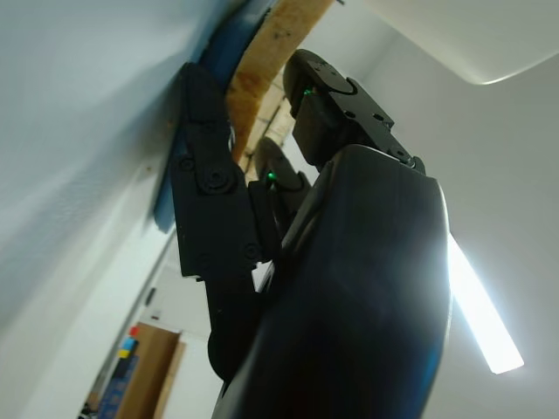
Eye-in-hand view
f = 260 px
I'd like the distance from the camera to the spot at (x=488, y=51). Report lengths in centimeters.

The range from the camera to the spot at (x=488, y=51) is 16.1 cm.

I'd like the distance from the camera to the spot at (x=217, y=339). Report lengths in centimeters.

The range from the camera to the spot at (x=217, y=339) is 6.9 cm.

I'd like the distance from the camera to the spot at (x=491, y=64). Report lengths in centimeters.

The range from the camera to the spot at (x=491, y=64) is 16.7 cm.

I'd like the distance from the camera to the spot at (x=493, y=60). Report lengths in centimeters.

The range from the camera to the spot at (x=493, y=60) is 16.5 cm.

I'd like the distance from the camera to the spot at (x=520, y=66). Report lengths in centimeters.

The range from the camera to the spot at (x=520, y=66) is 16.0 cm.

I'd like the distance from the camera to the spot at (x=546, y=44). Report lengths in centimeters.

The range from the camera to the spot at (x=546, y=44) is 14.3 cm.

